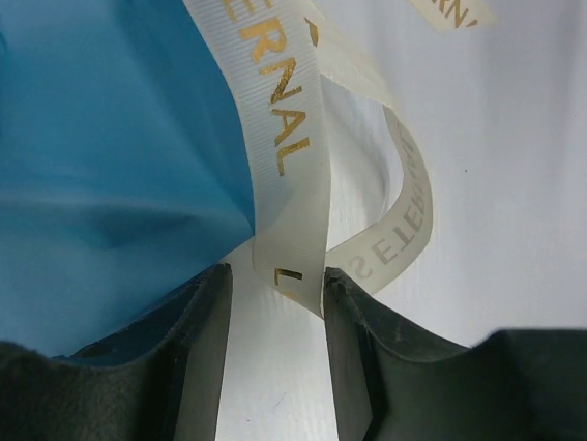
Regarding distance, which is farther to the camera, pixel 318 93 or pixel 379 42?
pixel 379 42

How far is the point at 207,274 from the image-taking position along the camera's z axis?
0.442 ft

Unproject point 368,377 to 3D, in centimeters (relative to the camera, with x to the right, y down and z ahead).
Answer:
(1.3, 2.8, 7.1)

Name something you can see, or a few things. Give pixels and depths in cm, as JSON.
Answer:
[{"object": "cream ribbon", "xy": [286, 103], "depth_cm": 11.2}]

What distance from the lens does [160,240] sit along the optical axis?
0.140 metres

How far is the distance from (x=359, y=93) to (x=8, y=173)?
12.0cm

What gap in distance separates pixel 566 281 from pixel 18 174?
27.0cm

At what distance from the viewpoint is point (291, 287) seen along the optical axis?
15.5 centimetres

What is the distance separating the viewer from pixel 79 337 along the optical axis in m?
0.133

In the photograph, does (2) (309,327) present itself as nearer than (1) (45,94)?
No

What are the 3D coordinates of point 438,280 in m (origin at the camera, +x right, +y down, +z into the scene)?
(0.069, 0.028, 0.194)

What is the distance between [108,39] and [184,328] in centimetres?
9.0

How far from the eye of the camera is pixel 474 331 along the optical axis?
0.211 meters

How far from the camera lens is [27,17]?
0.365 feet

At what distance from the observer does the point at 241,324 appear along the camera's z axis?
0.157m

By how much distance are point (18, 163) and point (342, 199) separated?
0.111 metres

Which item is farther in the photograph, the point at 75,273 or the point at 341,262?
the point at 341,262

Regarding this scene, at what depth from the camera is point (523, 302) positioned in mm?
222
